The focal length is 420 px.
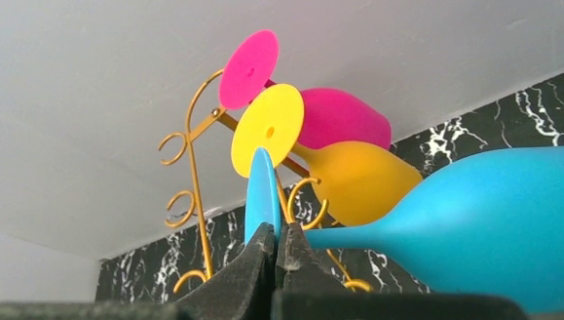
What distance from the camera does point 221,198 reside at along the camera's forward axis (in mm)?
839

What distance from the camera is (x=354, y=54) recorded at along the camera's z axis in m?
0.540

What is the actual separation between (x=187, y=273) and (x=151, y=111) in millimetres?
302

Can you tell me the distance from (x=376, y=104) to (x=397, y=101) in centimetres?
3.1

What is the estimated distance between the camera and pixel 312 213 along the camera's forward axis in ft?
2.314

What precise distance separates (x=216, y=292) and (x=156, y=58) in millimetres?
517

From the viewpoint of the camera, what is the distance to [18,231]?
928 mm

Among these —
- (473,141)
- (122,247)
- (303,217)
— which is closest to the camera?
(473,141)

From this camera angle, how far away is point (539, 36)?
1.667 feet

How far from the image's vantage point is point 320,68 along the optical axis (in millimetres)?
560

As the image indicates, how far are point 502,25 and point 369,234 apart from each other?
0.442 meters

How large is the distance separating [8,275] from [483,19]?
3.303ft

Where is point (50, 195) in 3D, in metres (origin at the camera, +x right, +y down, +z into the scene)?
(-0.443, 0.069, 0.822)

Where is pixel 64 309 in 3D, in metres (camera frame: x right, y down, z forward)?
(-0.017, 0.012, 0.033)

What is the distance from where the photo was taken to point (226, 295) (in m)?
0.082

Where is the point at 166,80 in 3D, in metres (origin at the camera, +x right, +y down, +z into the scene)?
(-0.156, -0.107, 0.585)

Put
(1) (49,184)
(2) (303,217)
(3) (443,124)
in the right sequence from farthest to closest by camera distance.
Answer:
(1) (49,184)
(2) (303,217)
(3) (443,124)

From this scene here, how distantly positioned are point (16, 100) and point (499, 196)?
65.9 cm

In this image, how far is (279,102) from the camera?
0.316 metres

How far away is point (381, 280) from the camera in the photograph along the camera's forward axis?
57.1 centimetres

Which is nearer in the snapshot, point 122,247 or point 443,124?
point 443,124

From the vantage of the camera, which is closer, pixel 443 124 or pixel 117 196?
pixel 443 124
